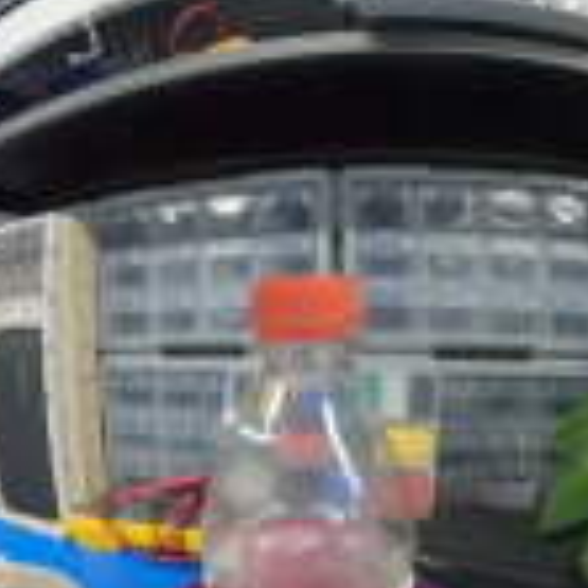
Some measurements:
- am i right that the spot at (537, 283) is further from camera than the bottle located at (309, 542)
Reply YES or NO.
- YES.
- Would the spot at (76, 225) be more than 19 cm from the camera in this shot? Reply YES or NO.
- YES.
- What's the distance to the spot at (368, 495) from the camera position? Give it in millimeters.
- Around 91 mm.
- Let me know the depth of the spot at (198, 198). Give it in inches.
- Around 19.7 in.
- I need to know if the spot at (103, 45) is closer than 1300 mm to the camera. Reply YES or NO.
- YES.
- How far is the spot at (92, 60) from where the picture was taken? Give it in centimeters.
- Around 57.2 cm.
